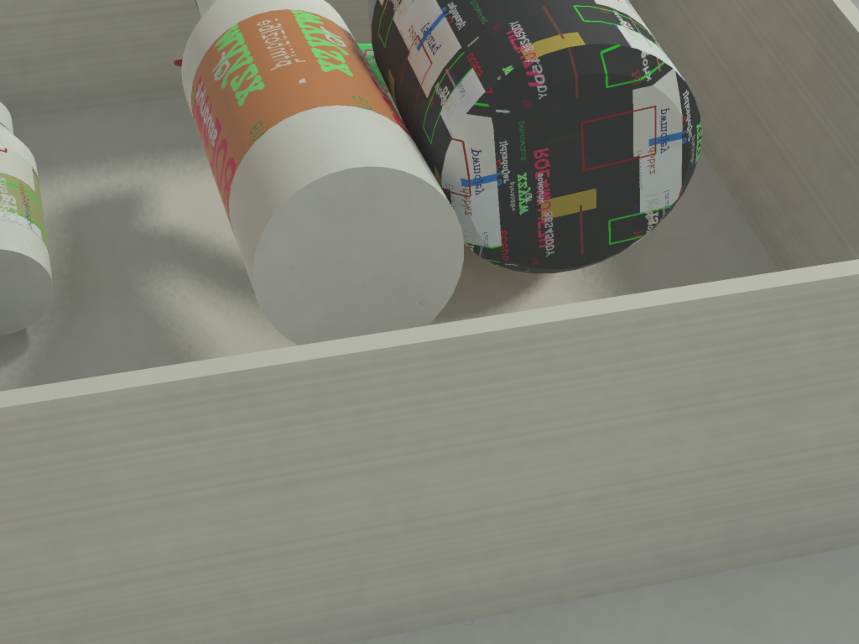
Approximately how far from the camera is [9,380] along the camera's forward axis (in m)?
0.622

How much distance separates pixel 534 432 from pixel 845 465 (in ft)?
0.363

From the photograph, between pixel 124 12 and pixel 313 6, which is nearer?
pixel 313 6

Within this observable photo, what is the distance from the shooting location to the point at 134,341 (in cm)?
63.9

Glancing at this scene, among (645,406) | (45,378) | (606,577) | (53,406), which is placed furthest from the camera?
(45,378)

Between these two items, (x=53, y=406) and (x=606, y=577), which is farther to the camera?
(x=606, y=577)

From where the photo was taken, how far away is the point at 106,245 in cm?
67.9

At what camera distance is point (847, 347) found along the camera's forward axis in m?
0.517

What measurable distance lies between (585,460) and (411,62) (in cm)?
13.0

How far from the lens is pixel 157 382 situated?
45.5 centimetres

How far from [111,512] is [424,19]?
17.4 cm

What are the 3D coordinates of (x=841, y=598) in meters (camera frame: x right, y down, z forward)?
(0.130, 0.087, 0.566)

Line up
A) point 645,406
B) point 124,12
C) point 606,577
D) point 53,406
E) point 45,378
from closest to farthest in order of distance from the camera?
point 53,406, point 645,406, point 606,577, point 45,378, point 124,12

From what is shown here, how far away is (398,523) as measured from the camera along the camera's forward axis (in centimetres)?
51.5

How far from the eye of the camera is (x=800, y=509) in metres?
0.562

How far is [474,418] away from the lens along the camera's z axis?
0.495m

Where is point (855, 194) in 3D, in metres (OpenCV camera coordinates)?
(0.145, -0.043, 0.611)

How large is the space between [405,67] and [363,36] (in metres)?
0.220

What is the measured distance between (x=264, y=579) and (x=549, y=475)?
3.44 inches

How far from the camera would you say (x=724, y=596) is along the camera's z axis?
1.852 ft

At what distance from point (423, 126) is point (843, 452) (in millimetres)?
163

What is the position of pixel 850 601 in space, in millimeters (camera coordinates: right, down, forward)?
(132, 88, 565)
